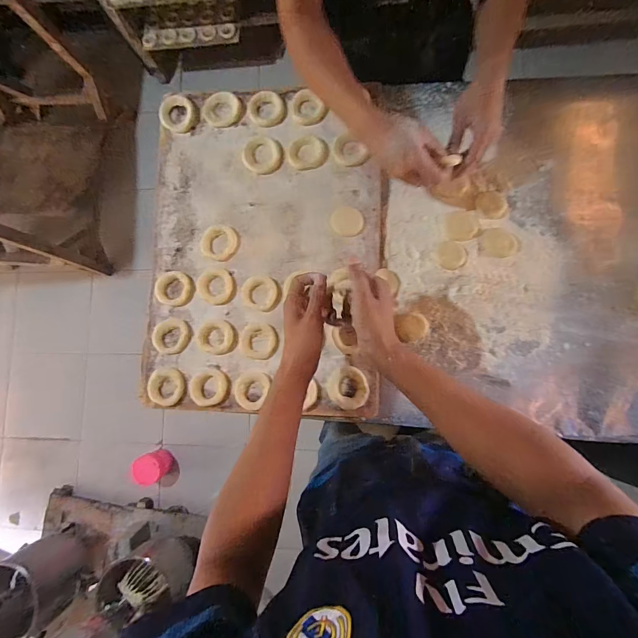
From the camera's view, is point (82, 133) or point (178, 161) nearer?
point (178, 161)

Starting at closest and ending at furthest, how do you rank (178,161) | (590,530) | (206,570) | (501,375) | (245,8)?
(590,530)
(206,570)
(501,375)
(178,161)
(245,8)

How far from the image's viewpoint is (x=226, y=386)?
63.5cm

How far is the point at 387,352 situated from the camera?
1.506 feet

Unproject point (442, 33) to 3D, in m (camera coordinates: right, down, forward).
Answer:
(0.227, -0.527, 0.659)

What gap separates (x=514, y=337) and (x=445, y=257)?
0.185 m

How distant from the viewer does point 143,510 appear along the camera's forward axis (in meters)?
1.509

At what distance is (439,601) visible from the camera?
0.275 metres

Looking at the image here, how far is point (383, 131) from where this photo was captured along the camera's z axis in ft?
1.705

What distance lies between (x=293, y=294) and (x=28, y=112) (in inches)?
83.83

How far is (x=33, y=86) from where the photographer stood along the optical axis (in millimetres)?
1699

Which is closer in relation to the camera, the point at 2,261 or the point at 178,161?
the point at 178,161

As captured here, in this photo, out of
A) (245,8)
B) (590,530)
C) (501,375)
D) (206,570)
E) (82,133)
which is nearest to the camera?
(590,530)

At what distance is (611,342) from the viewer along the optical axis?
60.8cm

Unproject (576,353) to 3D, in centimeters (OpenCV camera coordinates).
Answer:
(44.2, 6.0, 61.1)

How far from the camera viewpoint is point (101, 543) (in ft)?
4.684

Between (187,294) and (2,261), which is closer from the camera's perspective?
(187,294)

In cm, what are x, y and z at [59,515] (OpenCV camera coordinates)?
(-109.3, 82.9, 150.3)

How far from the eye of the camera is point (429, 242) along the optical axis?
2.071ft

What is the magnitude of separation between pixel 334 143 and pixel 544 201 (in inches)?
15.34

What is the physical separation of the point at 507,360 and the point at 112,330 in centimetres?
174.5

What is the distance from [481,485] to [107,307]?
5.903 ft

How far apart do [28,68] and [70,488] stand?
1930 millimetres
